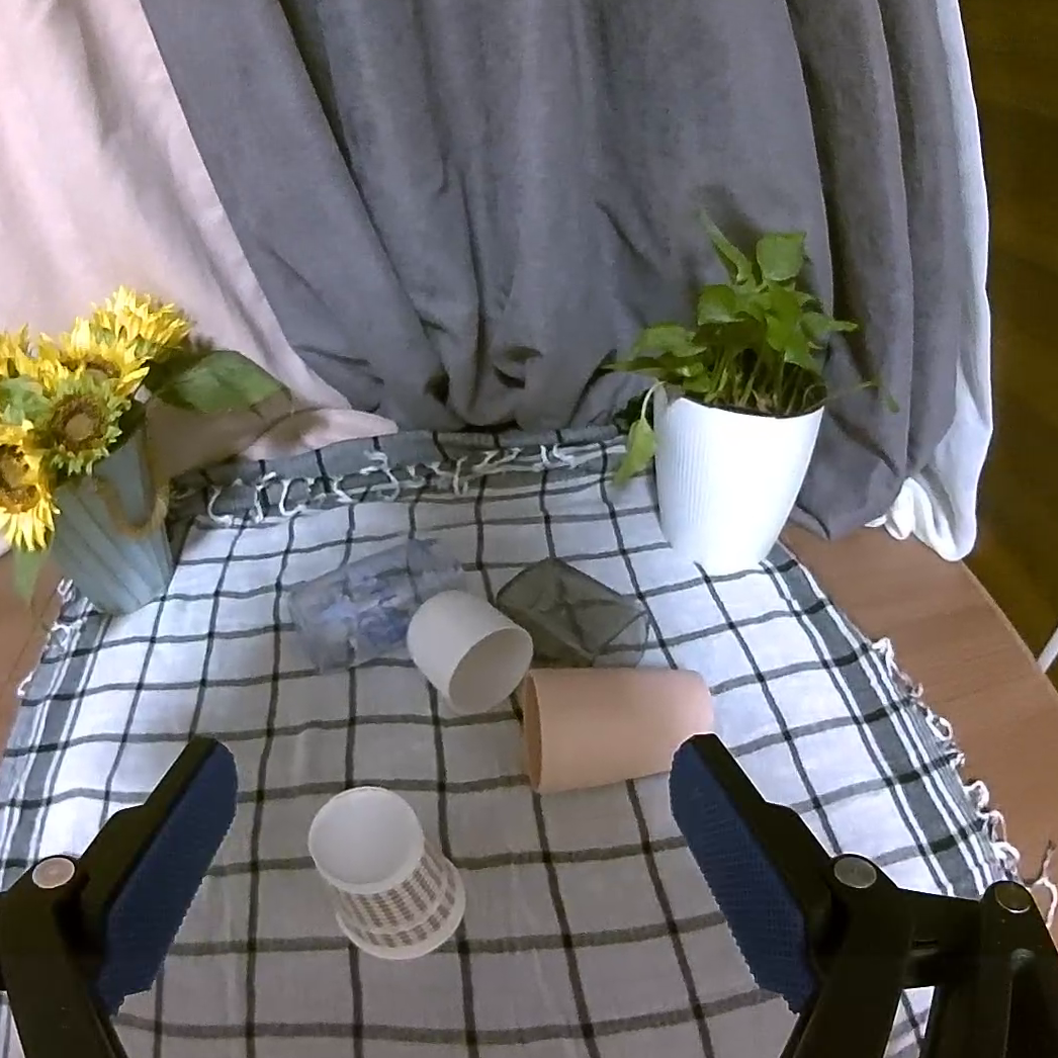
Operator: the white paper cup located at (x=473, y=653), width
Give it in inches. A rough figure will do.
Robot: It's about 3 in across.
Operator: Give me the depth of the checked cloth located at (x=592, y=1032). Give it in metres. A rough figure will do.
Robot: Approximately 0.25 m.
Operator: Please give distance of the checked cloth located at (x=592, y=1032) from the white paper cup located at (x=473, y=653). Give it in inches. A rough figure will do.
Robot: Best guess: 9 in.
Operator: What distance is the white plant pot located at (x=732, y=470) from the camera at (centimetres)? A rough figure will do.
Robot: Maybe 42 cm.
